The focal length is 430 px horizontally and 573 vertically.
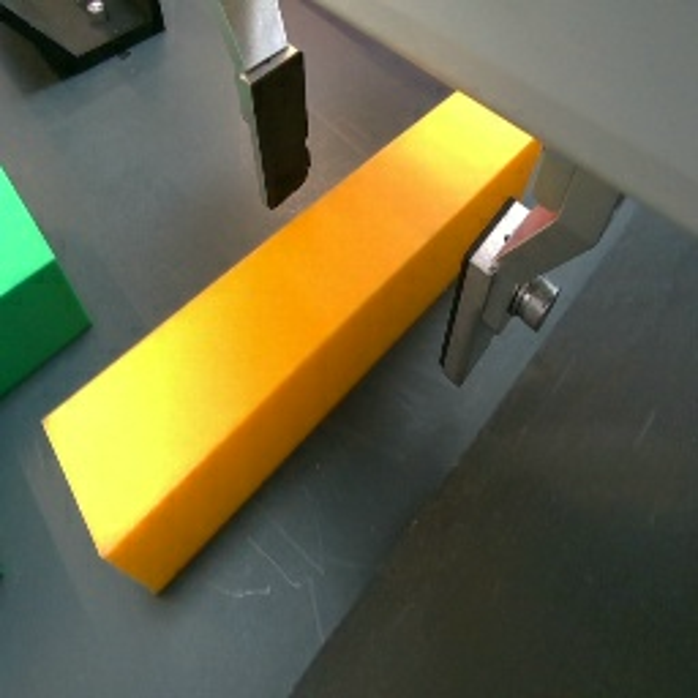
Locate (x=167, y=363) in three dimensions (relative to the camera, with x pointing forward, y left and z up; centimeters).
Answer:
(12.3, 5.0, -0.3)

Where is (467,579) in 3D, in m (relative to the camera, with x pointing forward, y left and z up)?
(0.106, -0.032, -0.043)

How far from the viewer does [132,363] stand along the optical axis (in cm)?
12.3

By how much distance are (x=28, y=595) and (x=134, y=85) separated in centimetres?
21.0

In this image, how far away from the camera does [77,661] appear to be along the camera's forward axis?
12.3 centimetres

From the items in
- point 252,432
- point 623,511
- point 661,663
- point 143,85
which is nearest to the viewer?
point 661,663

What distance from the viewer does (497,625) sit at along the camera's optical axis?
0.09 m

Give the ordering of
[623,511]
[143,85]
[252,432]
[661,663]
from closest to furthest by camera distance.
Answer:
[661,663]
[623,511]
[252,432]
[143,85]

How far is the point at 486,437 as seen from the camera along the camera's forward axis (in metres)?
0.14

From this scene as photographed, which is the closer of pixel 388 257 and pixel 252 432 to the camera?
pixel 252 432

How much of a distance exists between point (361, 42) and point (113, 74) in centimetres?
15.2

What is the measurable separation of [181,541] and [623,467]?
0.387 ft

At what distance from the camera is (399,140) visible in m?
0.17

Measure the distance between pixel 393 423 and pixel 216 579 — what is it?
0.07 metres

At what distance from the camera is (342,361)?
142 millimetres

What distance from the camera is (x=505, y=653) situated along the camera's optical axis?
0.09 meters

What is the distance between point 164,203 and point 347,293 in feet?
0.39

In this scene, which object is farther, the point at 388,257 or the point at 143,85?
the point at 143,85

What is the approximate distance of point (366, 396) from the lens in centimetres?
16.2

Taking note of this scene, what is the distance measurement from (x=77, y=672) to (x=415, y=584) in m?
0.10

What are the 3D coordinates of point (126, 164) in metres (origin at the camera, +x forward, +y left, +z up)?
(0.217, 0.110, 0.071)

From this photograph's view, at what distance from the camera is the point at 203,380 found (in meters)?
0.12

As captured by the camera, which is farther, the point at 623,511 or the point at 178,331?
the point at 178,331
